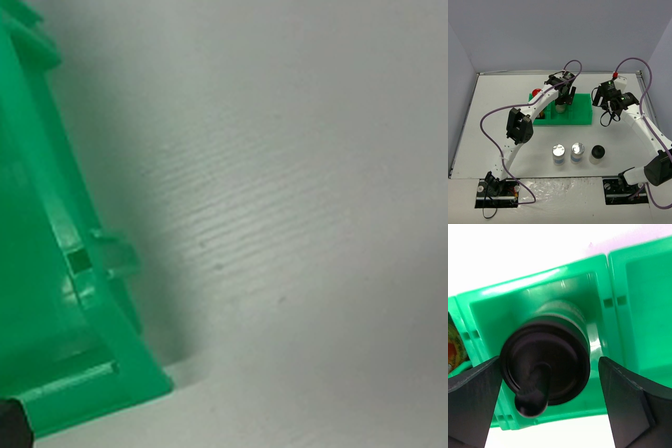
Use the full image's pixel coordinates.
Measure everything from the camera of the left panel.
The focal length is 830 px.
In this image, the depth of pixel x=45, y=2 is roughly 355 millimetres.
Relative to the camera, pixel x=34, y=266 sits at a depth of 350 millimetres.
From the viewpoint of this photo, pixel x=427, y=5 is 338 millimetres away.
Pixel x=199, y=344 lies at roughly 344 millimetres from the camera.
